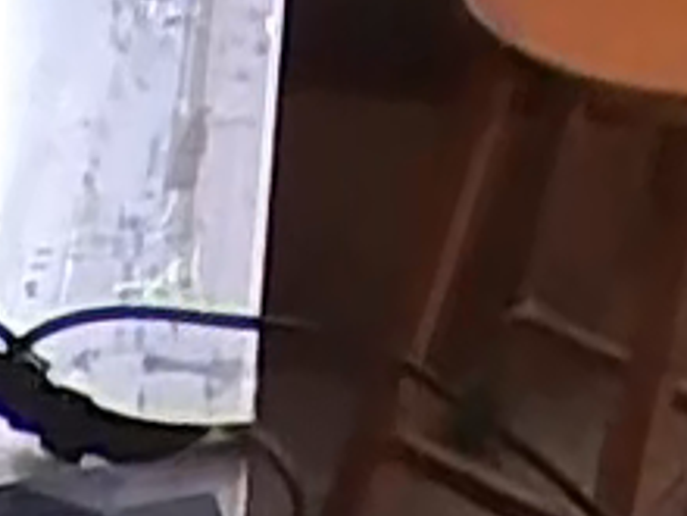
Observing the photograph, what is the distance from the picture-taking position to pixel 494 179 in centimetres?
163.5

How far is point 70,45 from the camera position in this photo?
1.05 m

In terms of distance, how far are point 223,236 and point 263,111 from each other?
0.13 m

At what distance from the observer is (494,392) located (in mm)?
1792

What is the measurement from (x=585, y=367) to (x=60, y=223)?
95.5 cm

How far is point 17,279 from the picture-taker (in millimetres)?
888

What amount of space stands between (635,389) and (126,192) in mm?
737

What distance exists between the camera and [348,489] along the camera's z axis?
188.1 cm

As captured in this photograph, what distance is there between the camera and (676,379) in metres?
1.61

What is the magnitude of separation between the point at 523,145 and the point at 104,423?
2.985 feet

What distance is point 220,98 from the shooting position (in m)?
1.05

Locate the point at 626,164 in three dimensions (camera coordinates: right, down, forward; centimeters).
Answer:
(24.5, -8.1, 173.4)

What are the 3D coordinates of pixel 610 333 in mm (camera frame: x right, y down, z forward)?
(244, 69, 1822)

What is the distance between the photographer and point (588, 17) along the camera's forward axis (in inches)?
55.81

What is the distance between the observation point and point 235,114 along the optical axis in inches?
40.95

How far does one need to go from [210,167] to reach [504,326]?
0.83m

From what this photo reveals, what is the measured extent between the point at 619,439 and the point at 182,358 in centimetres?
80.1

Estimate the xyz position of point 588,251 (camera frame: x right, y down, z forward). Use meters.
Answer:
(0.217, -0.005, 1.763)
